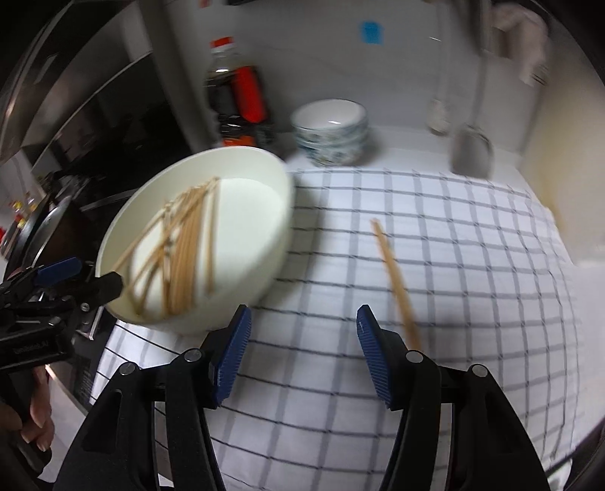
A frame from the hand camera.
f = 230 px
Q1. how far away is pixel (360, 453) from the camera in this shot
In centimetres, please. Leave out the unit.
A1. 15.1

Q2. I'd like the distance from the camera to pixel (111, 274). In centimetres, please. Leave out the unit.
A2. 11.5

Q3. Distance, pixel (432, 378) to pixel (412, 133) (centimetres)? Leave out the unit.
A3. 45.6

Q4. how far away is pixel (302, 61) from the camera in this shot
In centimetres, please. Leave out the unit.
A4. 29.6

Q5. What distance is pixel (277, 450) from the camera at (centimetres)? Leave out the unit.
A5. 16.0

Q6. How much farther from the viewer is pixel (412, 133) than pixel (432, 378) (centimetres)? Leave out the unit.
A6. 31.1

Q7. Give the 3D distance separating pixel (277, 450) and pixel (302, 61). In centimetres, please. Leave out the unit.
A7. 53.7

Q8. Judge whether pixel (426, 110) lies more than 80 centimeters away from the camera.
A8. No.

